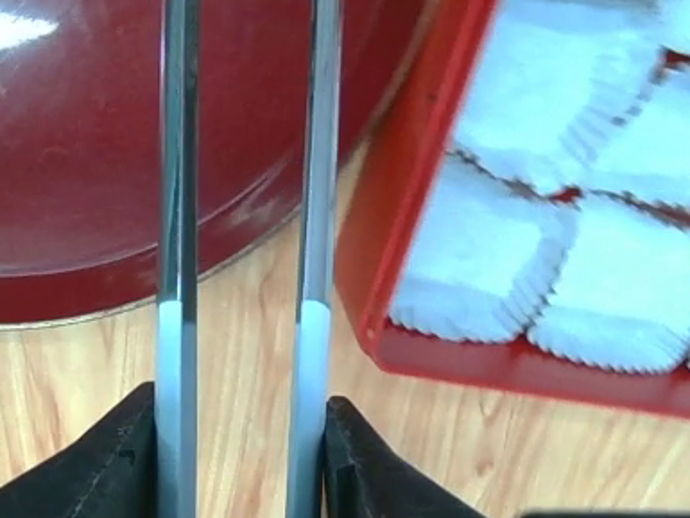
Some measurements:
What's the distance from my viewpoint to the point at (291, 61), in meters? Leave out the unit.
0.274
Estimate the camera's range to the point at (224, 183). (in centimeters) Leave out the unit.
28.7
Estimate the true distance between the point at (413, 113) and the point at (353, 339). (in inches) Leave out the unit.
4.5
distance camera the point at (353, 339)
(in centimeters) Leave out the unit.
33.2
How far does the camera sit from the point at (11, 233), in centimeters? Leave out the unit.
27.8
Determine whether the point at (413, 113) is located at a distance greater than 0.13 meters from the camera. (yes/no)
Yes
